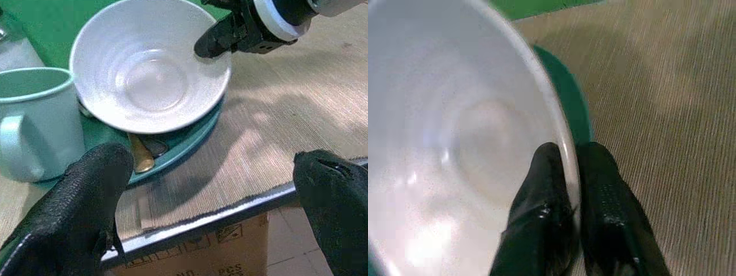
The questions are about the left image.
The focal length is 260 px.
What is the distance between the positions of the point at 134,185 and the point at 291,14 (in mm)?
199

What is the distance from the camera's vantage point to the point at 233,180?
23.6cm

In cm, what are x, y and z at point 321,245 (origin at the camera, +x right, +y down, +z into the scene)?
(4.4, 3.4, 8.3)

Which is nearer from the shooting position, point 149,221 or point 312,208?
point 312,208

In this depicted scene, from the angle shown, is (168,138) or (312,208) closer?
(312,208)

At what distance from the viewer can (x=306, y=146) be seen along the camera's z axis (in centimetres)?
24.7

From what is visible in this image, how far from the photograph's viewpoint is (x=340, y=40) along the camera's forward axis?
0.380 meters

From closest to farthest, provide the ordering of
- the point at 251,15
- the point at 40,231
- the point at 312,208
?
the point at 40,231 → the point at 312,208 → the point at 251,15

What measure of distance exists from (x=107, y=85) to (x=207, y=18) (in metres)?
0.120

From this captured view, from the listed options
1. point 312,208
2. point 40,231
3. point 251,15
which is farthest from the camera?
point 251,15

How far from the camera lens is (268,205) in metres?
0.222

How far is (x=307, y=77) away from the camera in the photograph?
325 mm

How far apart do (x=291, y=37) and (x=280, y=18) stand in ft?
0.062

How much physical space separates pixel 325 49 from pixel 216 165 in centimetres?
25.8

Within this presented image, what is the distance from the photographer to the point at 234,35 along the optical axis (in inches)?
8.83

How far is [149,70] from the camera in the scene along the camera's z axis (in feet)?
0.946

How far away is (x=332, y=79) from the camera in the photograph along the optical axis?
1.028 feet

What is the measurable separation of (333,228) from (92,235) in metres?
0.068

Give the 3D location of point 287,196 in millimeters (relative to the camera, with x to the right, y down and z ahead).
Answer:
(87, 49, 221)

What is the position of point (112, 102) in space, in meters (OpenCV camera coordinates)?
(-0.072, -0.036, 0.264)

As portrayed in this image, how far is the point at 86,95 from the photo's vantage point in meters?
0.239

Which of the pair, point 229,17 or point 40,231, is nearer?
point 40,231

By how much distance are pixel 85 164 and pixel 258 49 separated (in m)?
0.199
